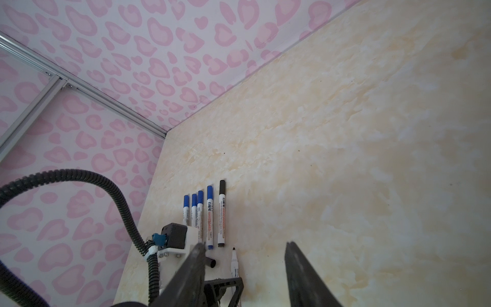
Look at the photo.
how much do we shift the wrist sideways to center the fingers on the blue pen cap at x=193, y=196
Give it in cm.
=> left 13.3
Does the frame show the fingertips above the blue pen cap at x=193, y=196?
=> no
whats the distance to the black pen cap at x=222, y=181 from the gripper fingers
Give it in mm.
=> 331
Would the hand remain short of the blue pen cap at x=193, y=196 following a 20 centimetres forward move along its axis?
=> yes
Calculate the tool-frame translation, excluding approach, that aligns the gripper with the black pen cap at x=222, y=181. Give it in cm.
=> left 4.8, down 15.9
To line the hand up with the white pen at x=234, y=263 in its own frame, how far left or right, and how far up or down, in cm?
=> left 1.5, down 21.4
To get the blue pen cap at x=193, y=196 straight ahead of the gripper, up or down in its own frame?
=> down
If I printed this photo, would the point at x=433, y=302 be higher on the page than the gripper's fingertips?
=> no
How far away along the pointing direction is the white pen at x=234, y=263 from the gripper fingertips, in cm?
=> 13.0
